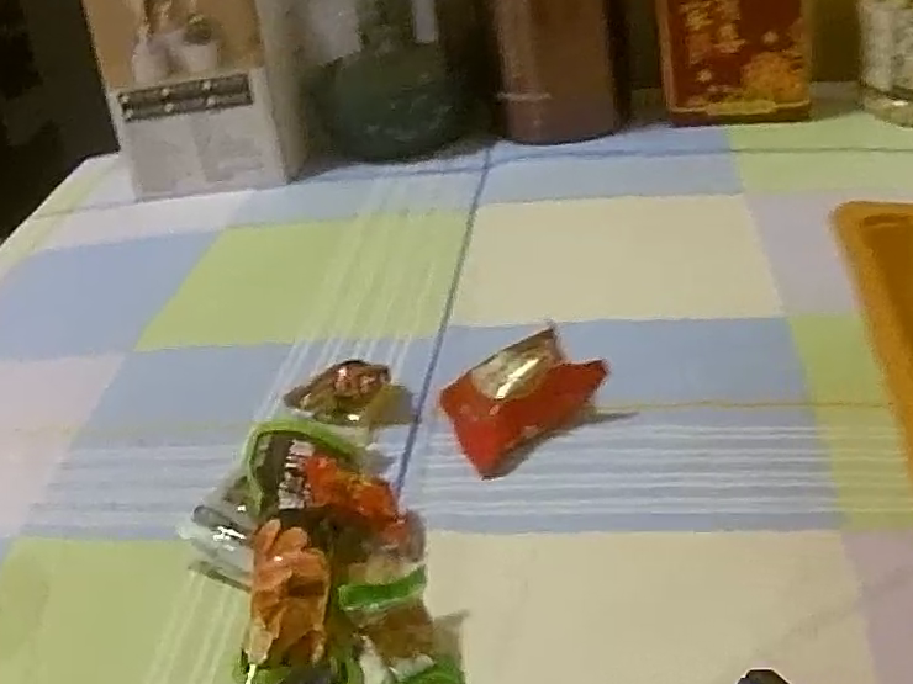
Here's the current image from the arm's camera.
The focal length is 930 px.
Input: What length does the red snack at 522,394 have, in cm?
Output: 5.5 cm
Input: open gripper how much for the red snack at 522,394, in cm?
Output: 3.9 cm
